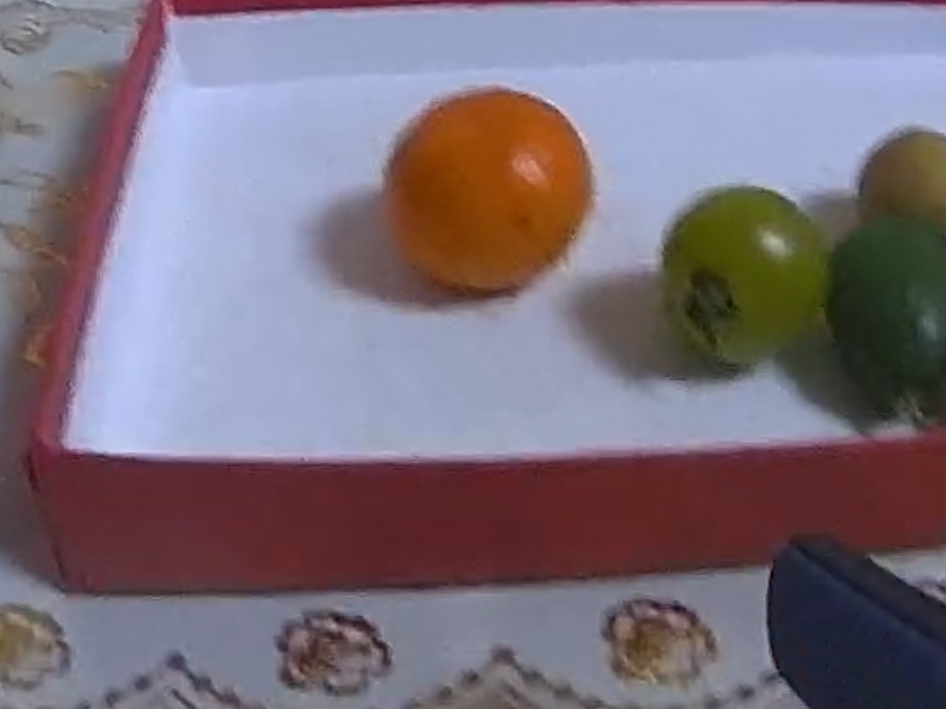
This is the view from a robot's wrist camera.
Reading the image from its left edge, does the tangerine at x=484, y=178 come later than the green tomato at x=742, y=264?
No
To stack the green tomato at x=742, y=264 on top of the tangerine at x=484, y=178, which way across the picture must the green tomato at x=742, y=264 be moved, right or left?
Left
